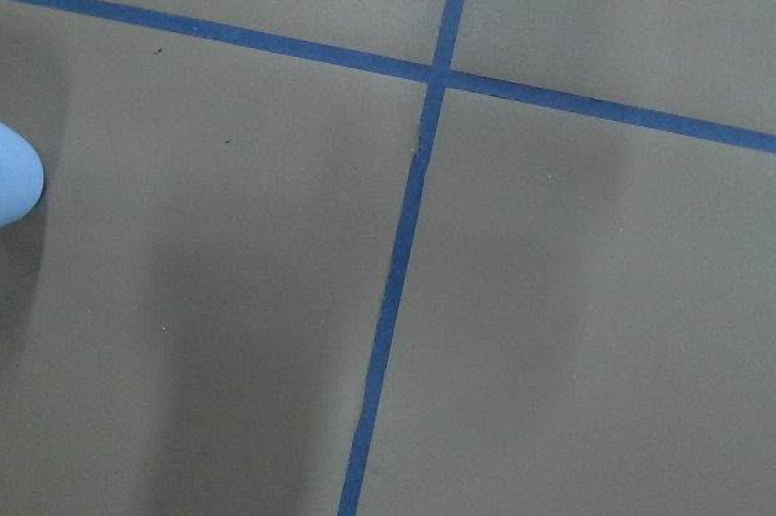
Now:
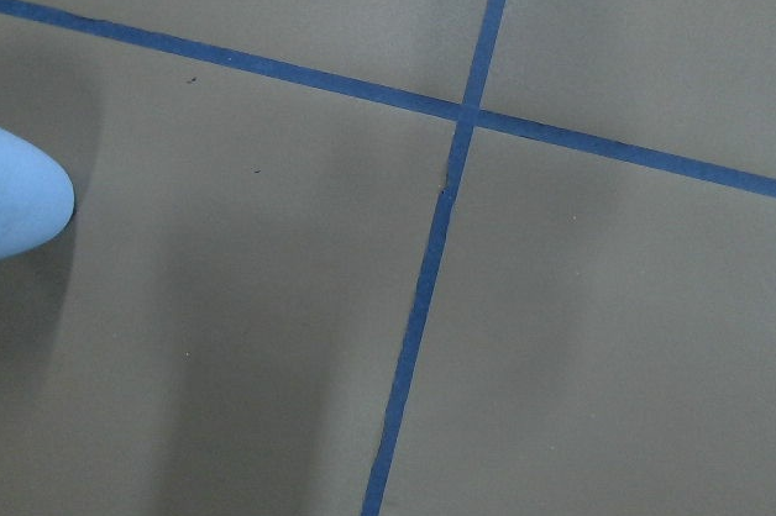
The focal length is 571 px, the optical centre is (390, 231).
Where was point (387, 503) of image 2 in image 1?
[371, 471]
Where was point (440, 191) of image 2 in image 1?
[413, 155]
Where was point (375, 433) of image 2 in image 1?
[356, 402]
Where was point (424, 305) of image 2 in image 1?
[401, 271]
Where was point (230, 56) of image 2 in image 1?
[195, 25]
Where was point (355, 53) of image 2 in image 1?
[322, 18]
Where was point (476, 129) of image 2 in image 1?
[447, 90]
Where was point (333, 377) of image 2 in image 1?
[311, 346]
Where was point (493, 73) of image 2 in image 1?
[463, 33]
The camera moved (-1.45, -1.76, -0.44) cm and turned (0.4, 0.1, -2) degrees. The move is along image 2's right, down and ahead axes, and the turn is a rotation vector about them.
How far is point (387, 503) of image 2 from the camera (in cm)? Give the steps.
Match in image 1: (371, 471)
Lens distortion: small
Corrected for the turn = (371, 471) rotated by (-0.4, -0.1, 2) degrees = (361, 475)
Shift in y = 475 - 503 = -28 px
Pixels from centre = 475 - 231 = 244 px
Depth = (focal length * move down - pixels from centre * move ahead) / shift = (571 * (-1.76) - 244 * (-0.44)) / (-28) = (-1004.96 - (-107.36)) / (-28) = -897.6 / (-28) = 32.1 cm
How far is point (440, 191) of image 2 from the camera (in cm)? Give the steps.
Match in image 1: (413, 155)
Lens distortion: small
Corrected for the turn = (413, 155) rotated by (-0.4, -0.1, 2) degrees = (415, 160)
Shift in y = 160 - 191 = -31 px
Pixels from centre = 160 - 231 = -71 px
Depth = (focal length * move down - pixels from centre * move ahead) / shift = (571 * (-1.76) - (-71) * (-0.44)) / (-31) = (-1004.96 - 31.24) / (-31) = -1036.2 / (-31) = 33.4 cm
